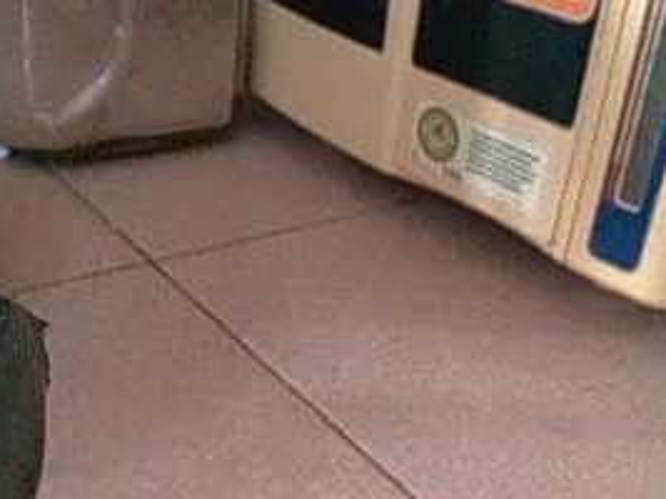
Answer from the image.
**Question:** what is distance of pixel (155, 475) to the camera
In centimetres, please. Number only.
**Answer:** 25.1

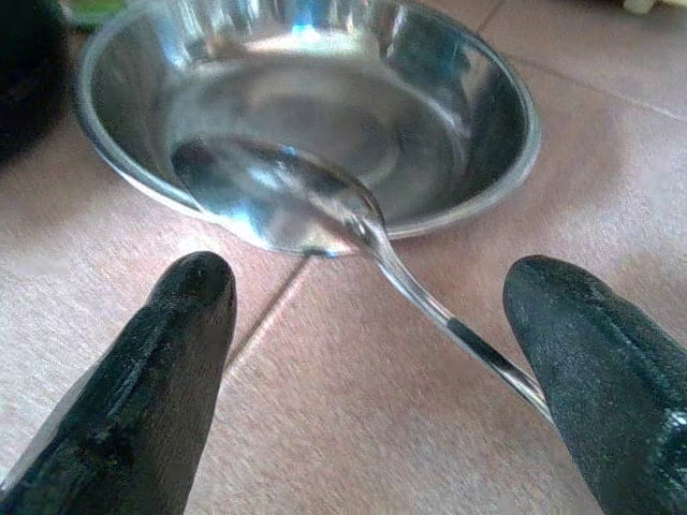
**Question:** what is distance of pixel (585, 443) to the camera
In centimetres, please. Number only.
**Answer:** 7.2

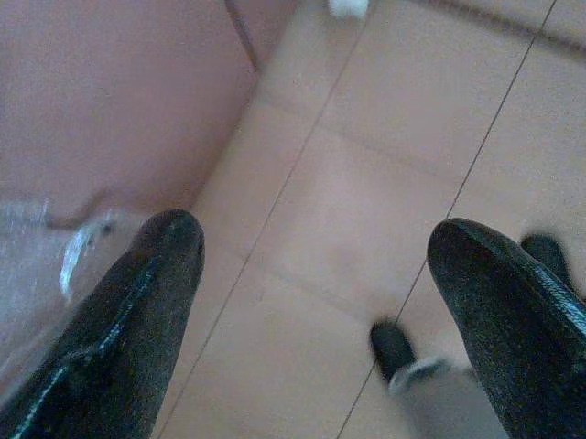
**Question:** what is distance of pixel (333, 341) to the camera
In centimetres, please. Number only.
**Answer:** 68.0

